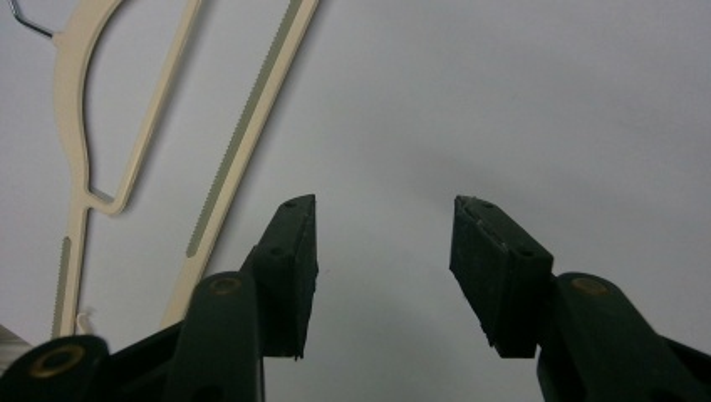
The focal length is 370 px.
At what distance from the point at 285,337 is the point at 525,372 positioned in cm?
15.6

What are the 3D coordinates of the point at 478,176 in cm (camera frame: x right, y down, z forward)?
(6.0, -1.2, 17.8)

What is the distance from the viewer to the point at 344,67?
0.602ft

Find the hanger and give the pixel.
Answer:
(243, 126)

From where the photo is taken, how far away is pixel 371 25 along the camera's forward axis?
180 mm

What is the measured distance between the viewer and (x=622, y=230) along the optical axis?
0.557ft

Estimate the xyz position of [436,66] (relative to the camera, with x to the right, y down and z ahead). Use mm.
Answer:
(40, -65, 177)

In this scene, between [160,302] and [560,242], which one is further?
[160,302]

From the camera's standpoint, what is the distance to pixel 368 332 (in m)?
0.190

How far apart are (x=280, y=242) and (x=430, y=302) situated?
0.129 metres

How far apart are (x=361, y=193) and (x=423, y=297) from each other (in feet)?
0.201

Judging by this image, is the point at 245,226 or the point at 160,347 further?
the point at 245,226

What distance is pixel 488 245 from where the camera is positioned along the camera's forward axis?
0.076 m

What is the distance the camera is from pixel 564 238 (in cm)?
17.4

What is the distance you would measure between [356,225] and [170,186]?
106mm

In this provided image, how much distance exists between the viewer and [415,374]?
188mm

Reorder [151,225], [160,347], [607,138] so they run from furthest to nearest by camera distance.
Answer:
[151,225], [607,138], [160,347]

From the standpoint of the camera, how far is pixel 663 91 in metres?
0.164
